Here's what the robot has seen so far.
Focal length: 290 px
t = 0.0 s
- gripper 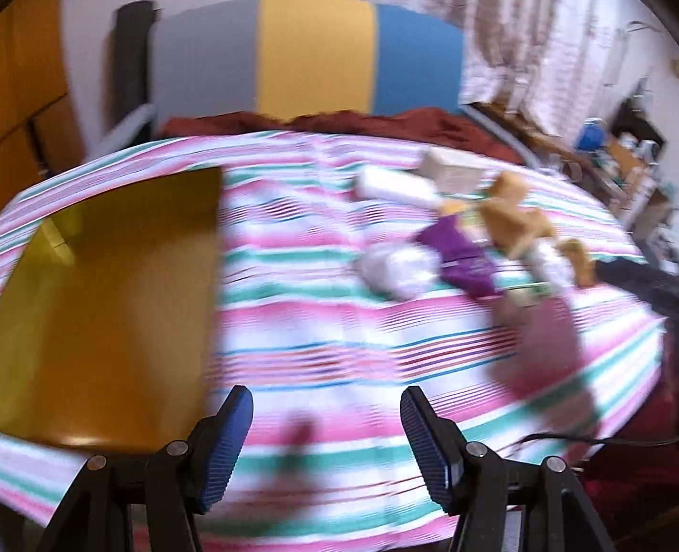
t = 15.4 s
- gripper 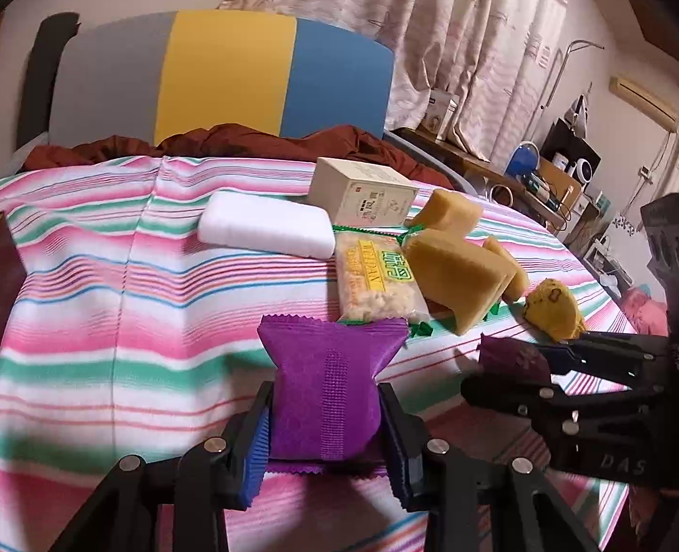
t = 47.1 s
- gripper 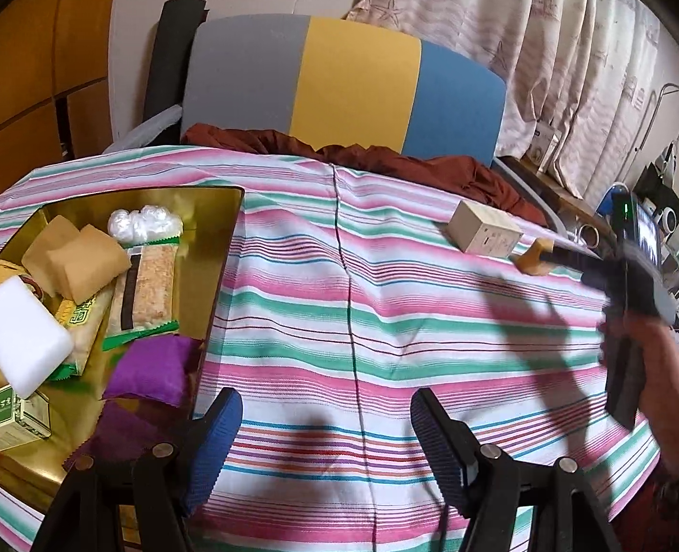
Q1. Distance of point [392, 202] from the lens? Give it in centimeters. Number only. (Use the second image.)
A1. 27.5

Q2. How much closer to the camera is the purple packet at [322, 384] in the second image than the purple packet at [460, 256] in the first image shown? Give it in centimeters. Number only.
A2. 15.9

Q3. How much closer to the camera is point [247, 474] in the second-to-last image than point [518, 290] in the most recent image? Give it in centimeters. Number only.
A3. 26.2

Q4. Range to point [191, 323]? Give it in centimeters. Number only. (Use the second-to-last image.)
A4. 14.5

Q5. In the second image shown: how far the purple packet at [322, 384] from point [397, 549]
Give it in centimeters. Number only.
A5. 7.7

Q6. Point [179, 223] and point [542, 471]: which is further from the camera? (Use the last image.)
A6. point [179, 223]

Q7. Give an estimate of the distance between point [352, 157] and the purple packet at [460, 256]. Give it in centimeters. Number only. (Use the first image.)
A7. 24.5

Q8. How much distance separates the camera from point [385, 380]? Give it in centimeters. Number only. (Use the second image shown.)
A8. 14.2

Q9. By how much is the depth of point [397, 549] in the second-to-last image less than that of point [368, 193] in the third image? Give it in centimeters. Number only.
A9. 33.0

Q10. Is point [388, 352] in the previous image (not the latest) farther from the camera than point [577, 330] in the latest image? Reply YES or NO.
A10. NO

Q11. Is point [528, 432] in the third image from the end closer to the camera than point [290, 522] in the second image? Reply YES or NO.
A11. NO

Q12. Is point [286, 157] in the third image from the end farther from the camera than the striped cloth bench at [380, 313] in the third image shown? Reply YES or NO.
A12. YES

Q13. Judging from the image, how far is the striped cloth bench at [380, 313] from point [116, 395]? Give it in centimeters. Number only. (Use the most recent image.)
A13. 20.8

